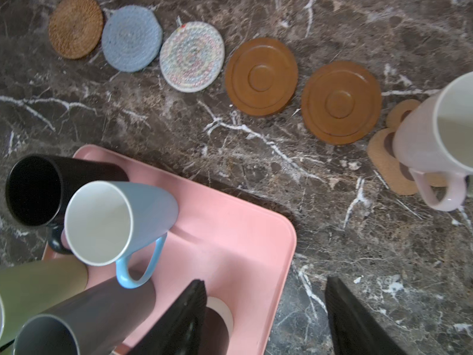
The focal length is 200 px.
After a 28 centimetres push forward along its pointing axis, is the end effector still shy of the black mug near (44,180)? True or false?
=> False.
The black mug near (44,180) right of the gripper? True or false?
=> False.
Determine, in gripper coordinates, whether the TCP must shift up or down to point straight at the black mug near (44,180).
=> Down.
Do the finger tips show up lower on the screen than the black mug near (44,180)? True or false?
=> True.
